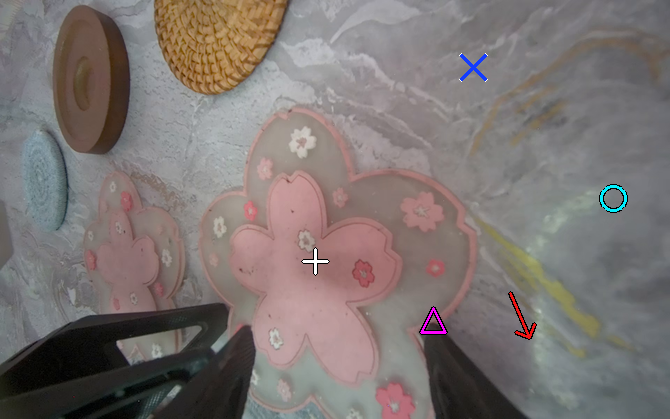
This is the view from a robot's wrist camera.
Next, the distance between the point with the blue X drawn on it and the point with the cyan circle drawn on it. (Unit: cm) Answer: Approximately 5.8 cm
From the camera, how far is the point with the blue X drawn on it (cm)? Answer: Approximately 8.5 cm
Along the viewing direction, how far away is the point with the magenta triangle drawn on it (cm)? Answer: Approximately 9.6 cm
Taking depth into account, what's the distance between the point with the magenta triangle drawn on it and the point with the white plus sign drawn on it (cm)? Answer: Approximately 5.7 cm
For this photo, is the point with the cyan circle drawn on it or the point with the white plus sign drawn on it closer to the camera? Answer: The point with the cyan circle drawn on it
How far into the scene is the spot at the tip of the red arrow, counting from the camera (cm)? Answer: Approximately 8.2 cm
